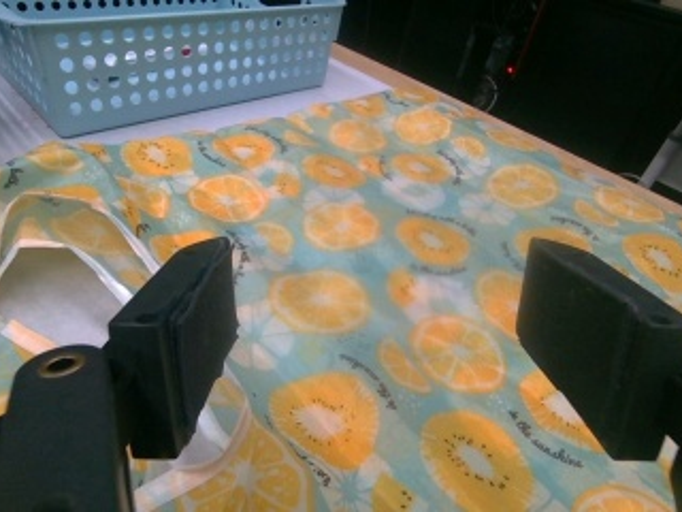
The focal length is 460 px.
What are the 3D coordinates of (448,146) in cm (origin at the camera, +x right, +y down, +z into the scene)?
(9.3, -9.5, 39.9)

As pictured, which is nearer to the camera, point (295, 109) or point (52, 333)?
point (52, 333)

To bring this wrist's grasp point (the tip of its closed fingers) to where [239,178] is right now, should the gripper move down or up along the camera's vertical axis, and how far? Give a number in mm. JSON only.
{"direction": "up", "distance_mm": 61}

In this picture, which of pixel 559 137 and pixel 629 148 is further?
pixel 559 137

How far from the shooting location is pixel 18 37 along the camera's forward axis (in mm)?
295

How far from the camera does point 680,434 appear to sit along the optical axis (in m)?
0.067

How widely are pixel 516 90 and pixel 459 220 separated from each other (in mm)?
1889

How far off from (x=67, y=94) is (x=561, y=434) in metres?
0.369

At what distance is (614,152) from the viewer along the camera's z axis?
1580 millimetres

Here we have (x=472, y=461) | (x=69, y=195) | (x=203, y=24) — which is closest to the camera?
(x=472, y=461)

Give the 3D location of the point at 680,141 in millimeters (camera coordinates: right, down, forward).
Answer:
(1016, -341, 1374)

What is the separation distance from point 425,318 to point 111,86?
0.282 metres

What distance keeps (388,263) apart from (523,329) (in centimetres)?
18.0

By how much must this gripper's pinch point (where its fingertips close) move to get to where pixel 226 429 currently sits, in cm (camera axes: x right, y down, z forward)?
(-5.2, 5.9, 6.3)

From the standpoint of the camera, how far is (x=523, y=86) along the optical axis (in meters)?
1.951

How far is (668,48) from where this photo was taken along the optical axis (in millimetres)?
1368

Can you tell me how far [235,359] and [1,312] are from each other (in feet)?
0.368

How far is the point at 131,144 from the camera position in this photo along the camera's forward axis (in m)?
0.328

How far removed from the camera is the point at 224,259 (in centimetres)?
9.1

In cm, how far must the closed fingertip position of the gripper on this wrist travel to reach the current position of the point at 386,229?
19.3

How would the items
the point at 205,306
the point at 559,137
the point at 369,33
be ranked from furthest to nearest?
the point at 559,137
the point at 369,33
the point at 205,306

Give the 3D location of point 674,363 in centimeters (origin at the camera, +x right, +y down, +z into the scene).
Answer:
(5.0, 1.6, 6.8)

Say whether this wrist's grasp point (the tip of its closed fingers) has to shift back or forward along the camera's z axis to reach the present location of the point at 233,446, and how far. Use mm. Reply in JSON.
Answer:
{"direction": "forward", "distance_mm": 60}

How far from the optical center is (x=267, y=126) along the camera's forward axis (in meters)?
0.388

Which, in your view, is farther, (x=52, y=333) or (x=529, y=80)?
(x=529, y=80)

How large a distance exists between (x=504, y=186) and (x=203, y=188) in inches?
8.84

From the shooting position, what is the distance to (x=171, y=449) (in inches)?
2.80
